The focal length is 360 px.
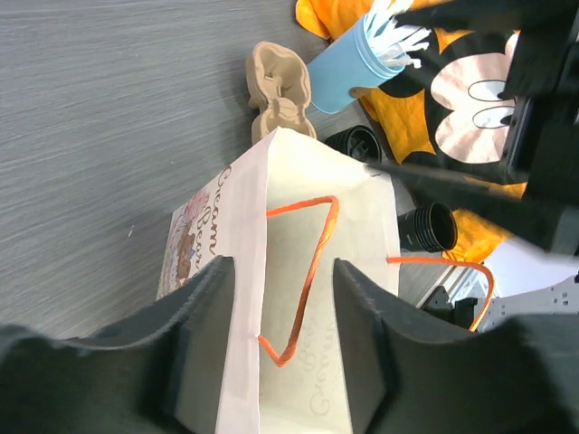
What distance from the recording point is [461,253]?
2.638ft

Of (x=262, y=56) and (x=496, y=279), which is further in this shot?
(x=496, y=279)

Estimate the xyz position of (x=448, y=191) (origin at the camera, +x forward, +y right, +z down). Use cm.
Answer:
(20.1, 9.0, -1.6)

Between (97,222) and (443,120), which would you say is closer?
(97,222)

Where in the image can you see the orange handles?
(310, 271)

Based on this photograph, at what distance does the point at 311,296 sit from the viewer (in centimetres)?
36.5

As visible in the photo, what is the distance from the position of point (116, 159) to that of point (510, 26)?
41.6cm

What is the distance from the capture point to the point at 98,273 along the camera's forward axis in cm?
40.0

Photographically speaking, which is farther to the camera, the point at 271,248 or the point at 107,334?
the point at 271,248

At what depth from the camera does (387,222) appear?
0.982 ft

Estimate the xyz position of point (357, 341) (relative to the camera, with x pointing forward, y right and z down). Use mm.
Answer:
(95, 18, 33)

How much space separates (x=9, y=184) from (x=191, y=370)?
15.84 inches

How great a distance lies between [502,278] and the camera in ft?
2.949

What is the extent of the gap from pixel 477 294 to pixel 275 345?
668 mm

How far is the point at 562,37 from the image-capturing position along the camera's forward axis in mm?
178

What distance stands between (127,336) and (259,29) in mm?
666

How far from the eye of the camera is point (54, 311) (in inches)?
14.51

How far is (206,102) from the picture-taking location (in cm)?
53.1
